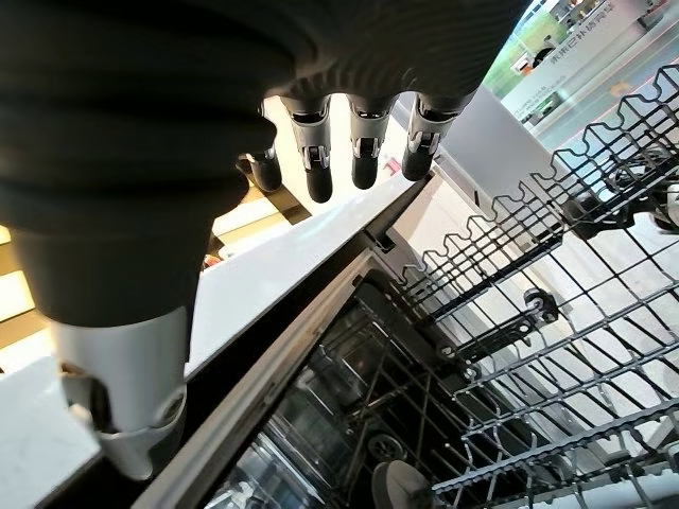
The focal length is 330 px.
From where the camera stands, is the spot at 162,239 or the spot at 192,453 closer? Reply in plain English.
The spot at 162,239 is closer.

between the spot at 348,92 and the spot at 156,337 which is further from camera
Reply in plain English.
The more distant is the spot at 348,92.

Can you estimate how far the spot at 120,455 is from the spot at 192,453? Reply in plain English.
The distance is about 8.1 centimetres.

